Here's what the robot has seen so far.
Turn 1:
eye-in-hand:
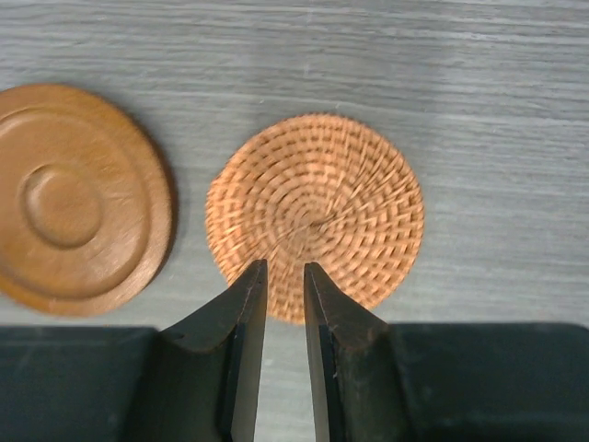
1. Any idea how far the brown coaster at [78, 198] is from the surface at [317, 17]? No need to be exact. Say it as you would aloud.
Thirteen centimetres
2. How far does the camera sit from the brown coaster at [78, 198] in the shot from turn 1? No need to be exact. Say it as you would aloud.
Seventeen centimetres
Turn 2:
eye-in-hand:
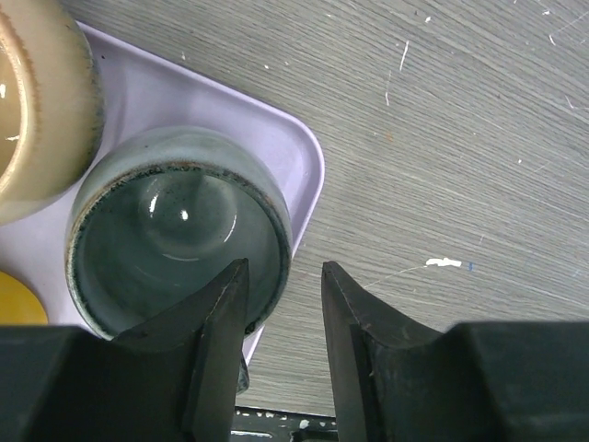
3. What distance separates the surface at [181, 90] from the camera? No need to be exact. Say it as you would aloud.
Nineteen centimetres
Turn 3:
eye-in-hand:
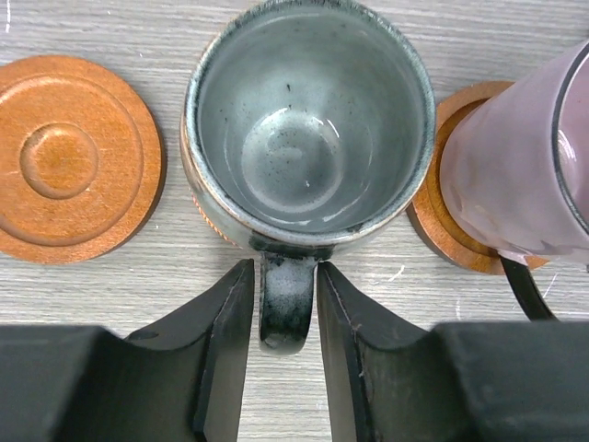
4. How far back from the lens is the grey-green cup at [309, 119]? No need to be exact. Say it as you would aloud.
Fifteen centimetres
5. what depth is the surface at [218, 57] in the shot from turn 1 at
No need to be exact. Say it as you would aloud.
Sixteen centimetres
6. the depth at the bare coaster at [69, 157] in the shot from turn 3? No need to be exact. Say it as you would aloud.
Nineteen centimetres
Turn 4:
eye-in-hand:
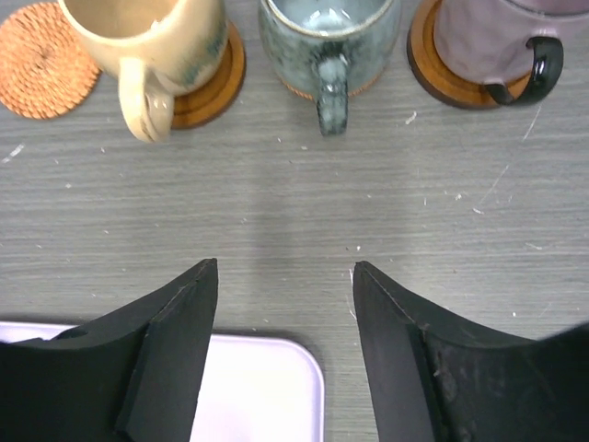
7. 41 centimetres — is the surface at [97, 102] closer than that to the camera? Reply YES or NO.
YES
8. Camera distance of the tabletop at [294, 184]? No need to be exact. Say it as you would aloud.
Twenty-nine centimetres
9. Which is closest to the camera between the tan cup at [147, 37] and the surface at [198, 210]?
The tan cup at [147, 37]
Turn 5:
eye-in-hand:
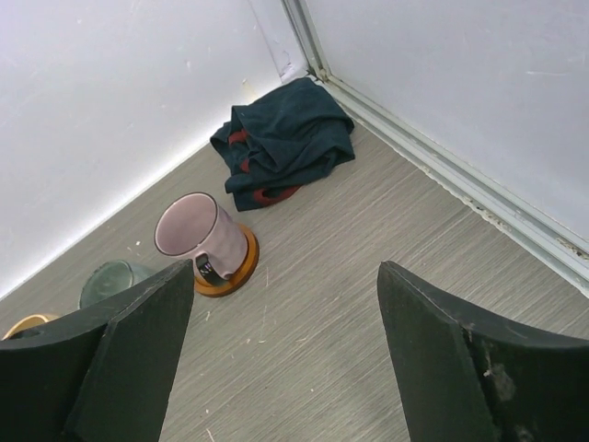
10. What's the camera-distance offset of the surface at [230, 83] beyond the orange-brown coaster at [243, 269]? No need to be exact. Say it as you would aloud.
Eighteen centimetres
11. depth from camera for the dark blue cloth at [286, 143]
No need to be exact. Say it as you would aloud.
Forty-eight centimetres
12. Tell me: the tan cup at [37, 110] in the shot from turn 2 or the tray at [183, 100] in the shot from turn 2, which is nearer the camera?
The tan cup
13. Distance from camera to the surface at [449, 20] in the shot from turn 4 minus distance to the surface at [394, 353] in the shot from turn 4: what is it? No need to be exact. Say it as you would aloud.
Fifteen centimetres
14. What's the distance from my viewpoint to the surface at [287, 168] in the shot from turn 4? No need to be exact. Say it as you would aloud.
Twenty-nine centimetres
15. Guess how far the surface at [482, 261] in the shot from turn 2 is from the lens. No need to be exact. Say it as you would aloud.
Twenty-eight centimetres
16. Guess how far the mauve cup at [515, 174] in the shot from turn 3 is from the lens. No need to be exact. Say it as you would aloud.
Thirteen centimetres
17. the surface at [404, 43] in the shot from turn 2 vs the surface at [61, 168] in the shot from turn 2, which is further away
The surface at [404, 43] in the shot from turn 2
